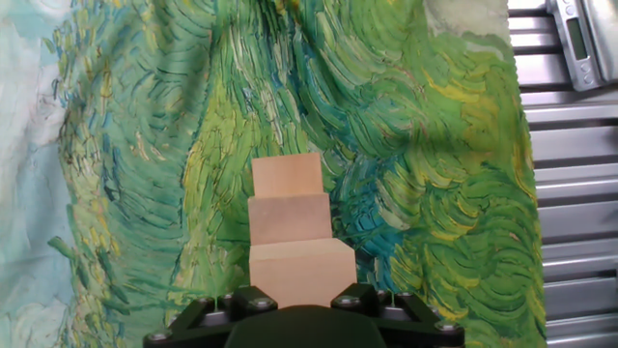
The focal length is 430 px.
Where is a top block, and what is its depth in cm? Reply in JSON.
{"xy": [286, 174], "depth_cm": 35.8}
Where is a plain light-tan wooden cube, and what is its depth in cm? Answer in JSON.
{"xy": [288, 218], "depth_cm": 29.9}
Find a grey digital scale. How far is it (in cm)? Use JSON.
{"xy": [586, 17], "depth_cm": 44.1}
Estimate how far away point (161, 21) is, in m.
0.404
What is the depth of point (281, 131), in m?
0.419
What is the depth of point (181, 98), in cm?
40.6
